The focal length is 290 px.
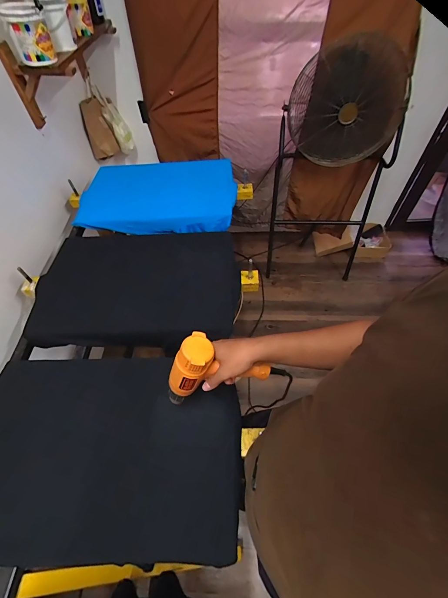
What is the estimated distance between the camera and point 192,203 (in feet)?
3.897

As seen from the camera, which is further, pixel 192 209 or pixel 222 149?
pixel 222 149

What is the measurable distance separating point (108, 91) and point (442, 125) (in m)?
2.023

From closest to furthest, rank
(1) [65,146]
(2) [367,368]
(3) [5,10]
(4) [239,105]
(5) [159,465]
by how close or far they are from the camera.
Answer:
(2) [367,368] < (5) [159,465] < (3) [5,10] < (1) [65,146] < (4) [239,105]

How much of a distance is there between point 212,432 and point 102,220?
915 millimetres

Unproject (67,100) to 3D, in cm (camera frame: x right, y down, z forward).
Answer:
(-72.9, -92.3, 134.4)

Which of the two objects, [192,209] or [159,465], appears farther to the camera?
[192,209]

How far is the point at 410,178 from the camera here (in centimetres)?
226.3

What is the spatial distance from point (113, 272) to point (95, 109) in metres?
1.027

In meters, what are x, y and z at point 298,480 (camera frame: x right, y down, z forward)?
(0.085, 0.208, 0.331)

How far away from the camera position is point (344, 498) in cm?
26.3

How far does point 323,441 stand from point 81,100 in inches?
70.39

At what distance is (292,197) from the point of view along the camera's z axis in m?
1.772

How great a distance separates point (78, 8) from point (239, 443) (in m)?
1.550

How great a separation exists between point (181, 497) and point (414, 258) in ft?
7.285

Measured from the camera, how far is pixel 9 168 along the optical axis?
3.468 ft

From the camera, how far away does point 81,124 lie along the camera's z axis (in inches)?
56.53

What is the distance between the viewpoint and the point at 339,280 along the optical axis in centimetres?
201.9

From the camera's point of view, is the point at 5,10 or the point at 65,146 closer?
the point at 5,10

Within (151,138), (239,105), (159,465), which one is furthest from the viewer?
(151,138)

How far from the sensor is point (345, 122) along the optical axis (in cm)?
128.1

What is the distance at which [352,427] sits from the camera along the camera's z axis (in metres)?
0.286

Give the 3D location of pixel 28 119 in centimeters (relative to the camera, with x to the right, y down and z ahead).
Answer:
(-73.6, -67.5, 108.6)
